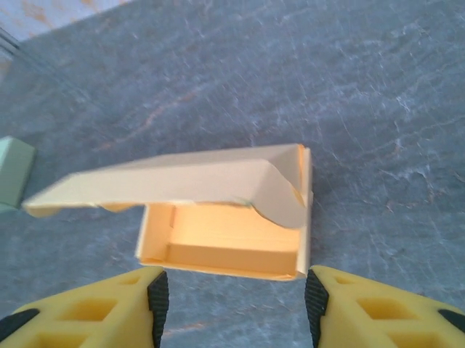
Looking down the gripper's axis, the fingertips are behind the box near (218,216) by 170mm.
The lateral offset of the box near (218,216) from the gripper fingertips is 17mm to the left.
